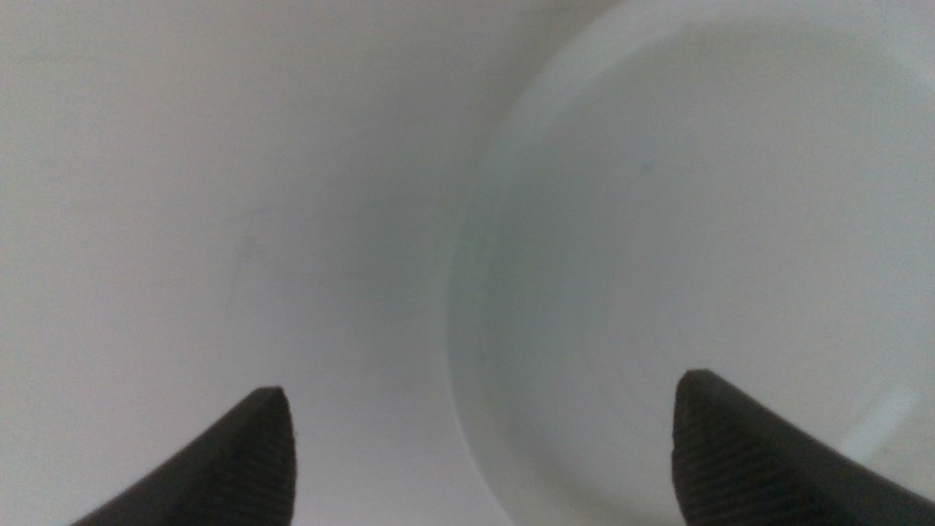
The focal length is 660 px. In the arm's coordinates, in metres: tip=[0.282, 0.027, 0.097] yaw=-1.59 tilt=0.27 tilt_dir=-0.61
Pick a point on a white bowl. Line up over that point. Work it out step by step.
White bowl: pixel (701, 263)
Where the gripper would land: (443, 335)
Gap right in the image ≈ 0.078 m
Gap up in the image ≈ 0.017 m
Image right, in the arm's axes = (cos(yaw), sin(yaw)) = (cos(-1.59), sin(-1.59)) = (-0.019, -1.000)
Image up, in the arm's axes = (-sin(yaw), cos(yaw)) = (1.000, -0.019)
Move = gap right · image right + gap up · image up = 0.078 · (-0.019, -1.000) + 0.017 · (1.000, -0.019) = (0.016, -0.078) m
New position = tip + move = (0.282, 0.027) + (0.016, -0.078) = (0.298, -0.051) m
Distance to move = √(0.016² + (-0.078)²) = 0.080 m
Already lined up (within 0.02 m)? 0.080 ≥ 0.02, so no
